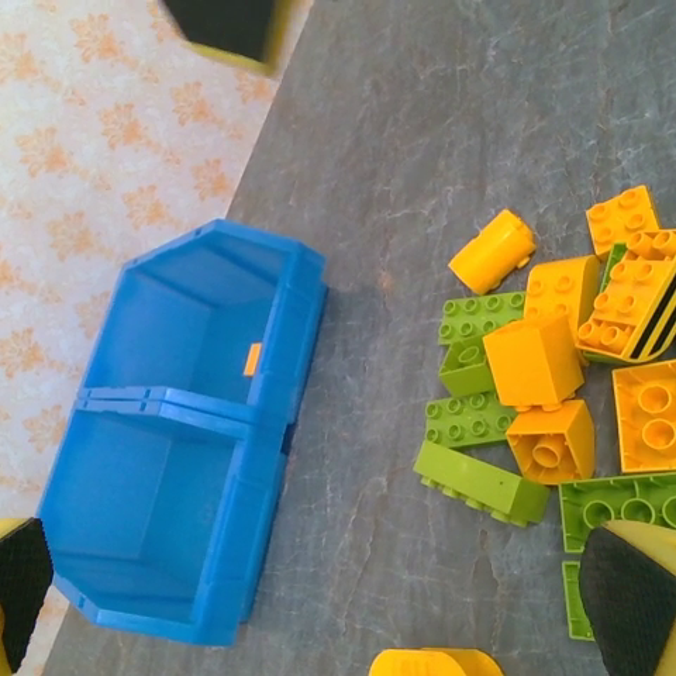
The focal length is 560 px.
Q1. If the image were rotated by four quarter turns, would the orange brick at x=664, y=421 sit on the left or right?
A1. Right

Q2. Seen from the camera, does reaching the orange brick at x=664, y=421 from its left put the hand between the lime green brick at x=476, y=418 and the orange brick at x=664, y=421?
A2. Yes

